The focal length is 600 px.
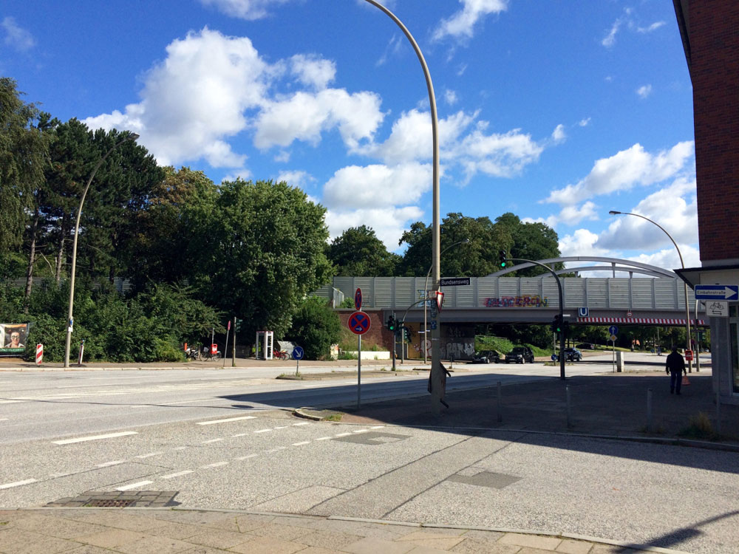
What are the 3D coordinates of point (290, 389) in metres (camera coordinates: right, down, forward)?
(-2.71, 3.88, 20.67)

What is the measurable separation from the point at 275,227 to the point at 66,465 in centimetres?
3804

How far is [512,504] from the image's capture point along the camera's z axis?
645cm

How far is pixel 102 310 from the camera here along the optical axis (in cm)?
3791

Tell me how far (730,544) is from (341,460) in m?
4.97

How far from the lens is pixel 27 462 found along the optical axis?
802 cm

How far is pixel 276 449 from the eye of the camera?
941 cm

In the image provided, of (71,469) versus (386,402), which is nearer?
(71,469)

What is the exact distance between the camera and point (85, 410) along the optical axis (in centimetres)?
1325

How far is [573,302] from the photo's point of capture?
58469 mm

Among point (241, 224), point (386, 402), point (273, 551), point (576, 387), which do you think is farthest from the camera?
point (241, 224)

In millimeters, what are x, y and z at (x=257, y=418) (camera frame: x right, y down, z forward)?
(-2378, 3006, 12766)

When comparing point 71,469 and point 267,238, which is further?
point 267,238

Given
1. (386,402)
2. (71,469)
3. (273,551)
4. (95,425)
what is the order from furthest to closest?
(386,402), (95,425), (71,469), (273,551)

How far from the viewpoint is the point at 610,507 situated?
6.32 m

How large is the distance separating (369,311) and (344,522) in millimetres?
54544

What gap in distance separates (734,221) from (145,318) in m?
32.8

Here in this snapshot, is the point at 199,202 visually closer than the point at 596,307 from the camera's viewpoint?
Yes

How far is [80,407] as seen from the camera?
541 inches

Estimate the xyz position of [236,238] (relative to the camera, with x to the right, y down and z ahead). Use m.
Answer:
(-10.23, -2.99, 46.38)

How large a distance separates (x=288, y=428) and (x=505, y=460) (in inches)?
176

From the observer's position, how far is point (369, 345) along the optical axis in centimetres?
5856

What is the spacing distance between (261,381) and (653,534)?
20.7 meters
